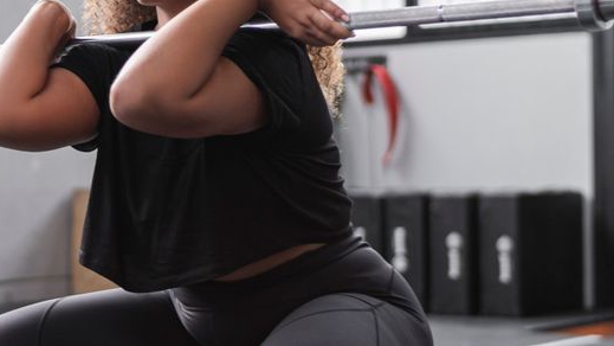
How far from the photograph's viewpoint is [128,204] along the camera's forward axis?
179 cm

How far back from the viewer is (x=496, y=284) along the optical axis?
21.3 feet

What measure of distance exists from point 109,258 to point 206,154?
18 cm

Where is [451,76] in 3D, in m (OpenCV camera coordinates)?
(0.70, -0.47, 7.06)

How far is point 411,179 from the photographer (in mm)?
7251

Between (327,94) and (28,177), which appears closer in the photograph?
(327,94)

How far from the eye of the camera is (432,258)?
6667 millimetres

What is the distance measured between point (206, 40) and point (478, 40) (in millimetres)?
5472

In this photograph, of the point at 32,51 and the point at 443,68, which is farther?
the point at 443,68

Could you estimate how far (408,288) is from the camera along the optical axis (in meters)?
1.83

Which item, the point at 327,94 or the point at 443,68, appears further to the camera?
the point at 443,68

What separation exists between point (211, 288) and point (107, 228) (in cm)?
15

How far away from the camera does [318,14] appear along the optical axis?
1.59 m

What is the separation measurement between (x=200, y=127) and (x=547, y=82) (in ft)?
17.6

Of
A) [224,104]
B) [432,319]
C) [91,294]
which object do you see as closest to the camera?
[224,104]

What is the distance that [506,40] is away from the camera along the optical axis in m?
6.91

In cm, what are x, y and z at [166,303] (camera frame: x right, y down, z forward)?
(-19, 17, 188)

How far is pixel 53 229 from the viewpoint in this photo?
6976 mm

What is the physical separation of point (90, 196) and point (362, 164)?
18.4 feet

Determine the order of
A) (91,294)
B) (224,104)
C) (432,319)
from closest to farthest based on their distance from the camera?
1. (224,104)
2. (91,294)
3. (432,319)

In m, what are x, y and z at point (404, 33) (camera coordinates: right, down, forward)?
(0.12, -0.17, 1.78)

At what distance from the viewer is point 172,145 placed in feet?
5.82

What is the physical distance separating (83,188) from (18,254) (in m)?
0.48
